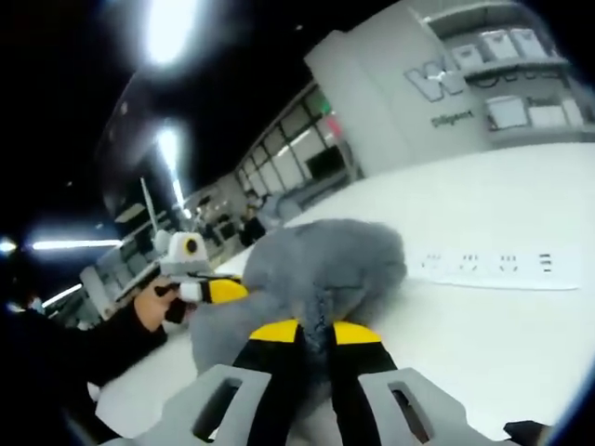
Checking: how far is the spot at 172,286 from my camera right now? Roughly is fine. Reply in plain English.
The camera is 21 cm from the spot at 172,286.
Between the spot at 452,137 and the spot at 297,177, what's closest to the camera? Reply in plain English.
The spot at 452,137, by the look of it.
Pick the nearer of the spot at 450,98 and the spot at 436,157. Reply in plain English.
The closer one is the spot at 450,98.
